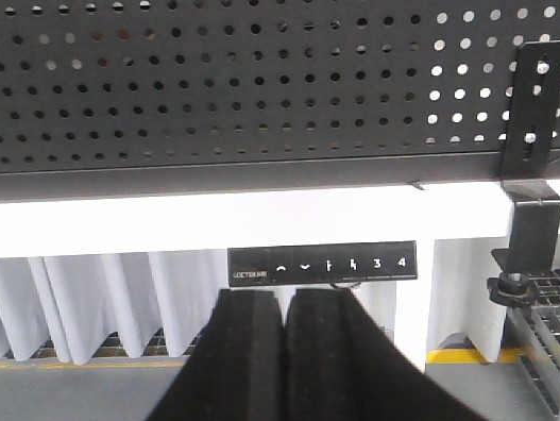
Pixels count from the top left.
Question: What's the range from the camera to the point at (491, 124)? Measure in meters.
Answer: Roughly 0.35 m

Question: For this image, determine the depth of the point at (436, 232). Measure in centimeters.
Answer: Roughly 35 cm

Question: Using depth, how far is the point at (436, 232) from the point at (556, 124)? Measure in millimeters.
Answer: Roughly 105 mm

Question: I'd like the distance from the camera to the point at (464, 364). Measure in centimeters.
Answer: Roughly 134 cm

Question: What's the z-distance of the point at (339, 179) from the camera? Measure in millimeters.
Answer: Roughly 373 mm

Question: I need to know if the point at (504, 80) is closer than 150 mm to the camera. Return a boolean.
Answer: False

